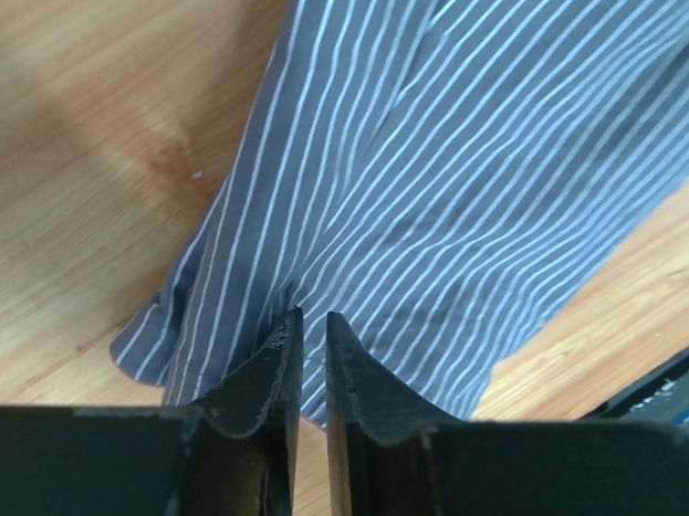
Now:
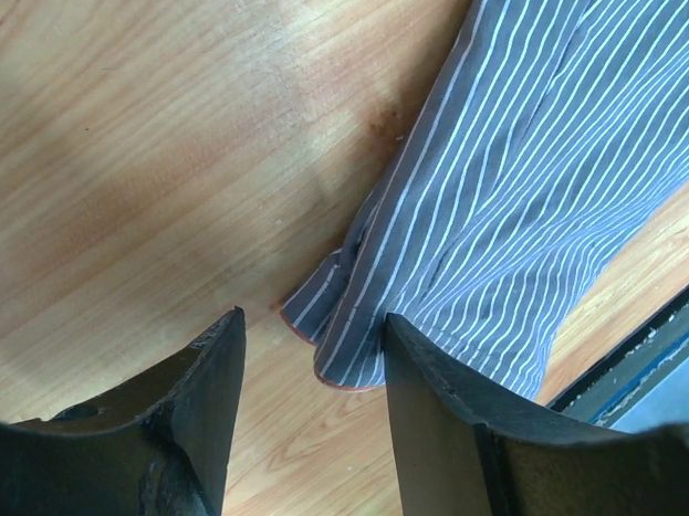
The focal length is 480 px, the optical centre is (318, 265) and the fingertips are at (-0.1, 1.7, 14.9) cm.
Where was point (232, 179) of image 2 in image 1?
out of view
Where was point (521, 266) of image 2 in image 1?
[405, 298]
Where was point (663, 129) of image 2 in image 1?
[583, 144]
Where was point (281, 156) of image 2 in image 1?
[38, 197]
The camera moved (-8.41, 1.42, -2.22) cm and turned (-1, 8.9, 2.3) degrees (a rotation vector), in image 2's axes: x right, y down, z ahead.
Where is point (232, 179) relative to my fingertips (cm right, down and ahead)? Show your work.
In image 1: out of view, so can't triangulate
Estimated depth ≈ 13.2 cm
Right of the camera = (x - centre x) × depth / focal length = (232 - 318) × 13.2 / 480 = -2.4 cm
Down from the camera = (y - centre y) × depth / focal length = (179 - 265) × 13.2 / 480 = -2.4 cm
Offset = (right, down, depth) - fingertips = (-2.4, -2.4, 13.2) - (-0.1, 1.7, 14.9) = (-2.3, -4.1, -1.7) cm
Would closing now pinch that exact spot? no
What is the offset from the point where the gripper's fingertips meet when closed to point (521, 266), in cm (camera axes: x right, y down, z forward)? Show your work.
In image 1: (405, 298)
Lens distortion: small
Without the rotation = (405, 298) rotated by (1, -8.9, -2.3) degrees = (331, 287)
Disparity in x = 331 - 521 = -190 px
Pixels from centre = 331 - 318 = 13 px
Depth = (focal length × move right - pixels from centre × move ahead) / disparity = (480 × (-8.41) - 13 × (-2.22)) / (-190) = (-4036.8 - (-28.86)) / (-190) = -4007.94 / (-190) = 21.1 cm
Right of the camera = (x - centre x) × depth / focal length = (521 - 318) × 21.1 / 480 = 8.9 cm
Down from the camera = (y - centre y) × depth / focal length = (266 - 265) × 21.1 / 480 = 0.0 cm
Offset = (right, down, depth) - fingertips = (8.9, 0.0, 21.1) - (-0.1, 1.7, 14.9) = (9.0, -1.7, 6.2) cm
Would closing now pinch that exact spot? no
